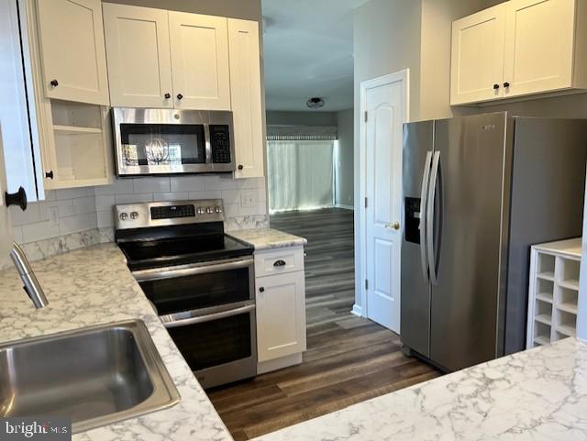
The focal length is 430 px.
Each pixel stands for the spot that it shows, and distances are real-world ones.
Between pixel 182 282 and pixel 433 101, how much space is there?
2153 mm

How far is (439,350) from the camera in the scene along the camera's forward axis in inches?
112

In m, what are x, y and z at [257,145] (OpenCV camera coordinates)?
(-0.25, -0.51, 2.96)

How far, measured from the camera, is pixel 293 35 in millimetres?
4332

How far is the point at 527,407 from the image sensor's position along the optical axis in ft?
2.83

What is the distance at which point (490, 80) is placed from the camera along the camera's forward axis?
289 centimetres

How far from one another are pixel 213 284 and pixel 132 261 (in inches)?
19.1

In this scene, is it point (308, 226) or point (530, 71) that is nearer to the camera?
point (530, 71)

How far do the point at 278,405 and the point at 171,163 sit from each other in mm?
1581

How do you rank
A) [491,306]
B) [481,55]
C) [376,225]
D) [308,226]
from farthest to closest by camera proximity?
[308,226]
[376,225]
[481,55]
[491,306]

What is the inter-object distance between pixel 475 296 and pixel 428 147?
963mm

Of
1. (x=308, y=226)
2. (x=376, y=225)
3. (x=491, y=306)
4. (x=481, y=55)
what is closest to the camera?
(x=491, y=306)

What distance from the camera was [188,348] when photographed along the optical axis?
2.55 m

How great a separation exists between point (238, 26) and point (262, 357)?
2145 mm

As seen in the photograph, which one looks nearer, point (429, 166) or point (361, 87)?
point (429, 166)

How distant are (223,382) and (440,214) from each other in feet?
5.61

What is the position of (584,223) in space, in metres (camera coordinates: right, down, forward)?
(0.78, 0.01, 1.17)

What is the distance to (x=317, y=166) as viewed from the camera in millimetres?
11383

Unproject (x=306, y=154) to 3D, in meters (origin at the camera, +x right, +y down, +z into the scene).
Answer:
(0.34, -1.70, 11.20)

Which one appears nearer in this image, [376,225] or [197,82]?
[197,82]

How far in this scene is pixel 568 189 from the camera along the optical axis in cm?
256

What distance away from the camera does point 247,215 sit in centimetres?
329

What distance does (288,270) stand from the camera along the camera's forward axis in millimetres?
2828
